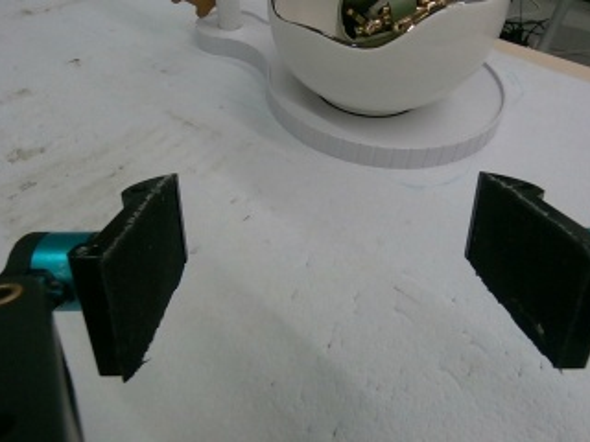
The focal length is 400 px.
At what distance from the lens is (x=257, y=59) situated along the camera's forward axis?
1.019ft

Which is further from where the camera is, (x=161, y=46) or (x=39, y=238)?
(x=161, y=46)

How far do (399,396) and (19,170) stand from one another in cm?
23.6

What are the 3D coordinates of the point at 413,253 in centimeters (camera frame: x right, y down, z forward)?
(5.9, 1.6, 19.9)

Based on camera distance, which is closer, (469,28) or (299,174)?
(469,28)

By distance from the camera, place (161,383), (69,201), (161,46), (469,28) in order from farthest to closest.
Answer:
(161,46), (69,201), (469,28), (161,383)

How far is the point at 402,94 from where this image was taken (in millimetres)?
215

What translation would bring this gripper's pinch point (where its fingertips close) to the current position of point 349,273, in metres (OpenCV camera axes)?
(0.017, 0.018, 0.077)

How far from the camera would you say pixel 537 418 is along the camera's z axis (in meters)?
0.15

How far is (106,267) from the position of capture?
0.07 m

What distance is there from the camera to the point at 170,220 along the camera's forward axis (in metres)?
0.10

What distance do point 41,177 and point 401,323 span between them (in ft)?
0.69

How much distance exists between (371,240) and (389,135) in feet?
0.24

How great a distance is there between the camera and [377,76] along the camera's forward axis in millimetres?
203

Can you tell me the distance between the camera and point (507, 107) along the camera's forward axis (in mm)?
289

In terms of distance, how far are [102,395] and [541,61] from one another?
0.44 metres

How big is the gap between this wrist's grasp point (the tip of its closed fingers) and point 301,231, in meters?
0.09

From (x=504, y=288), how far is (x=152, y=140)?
0.718ft

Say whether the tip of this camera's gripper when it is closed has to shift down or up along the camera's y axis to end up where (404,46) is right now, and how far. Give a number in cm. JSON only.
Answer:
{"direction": "up", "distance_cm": 8.9}

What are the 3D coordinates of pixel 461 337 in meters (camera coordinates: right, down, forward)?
(0.071, 0.050, 0.169)

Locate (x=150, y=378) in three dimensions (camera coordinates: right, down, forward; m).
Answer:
(-0.056, 0.061, 0.154)

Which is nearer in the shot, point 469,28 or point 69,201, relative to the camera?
point 469,28

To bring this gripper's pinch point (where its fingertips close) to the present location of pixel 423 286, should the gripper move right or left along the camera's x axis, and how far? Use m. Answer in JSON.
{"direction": "right", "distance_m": 0.051}

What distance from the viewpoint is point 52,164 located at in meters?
0.23

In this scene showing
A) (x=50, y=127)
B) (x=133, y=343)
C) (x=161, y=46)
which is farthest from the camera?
(x=161, y=46)

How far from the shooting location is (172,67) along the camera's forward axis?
0.31m

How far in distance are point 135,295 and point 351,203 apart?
0.15m
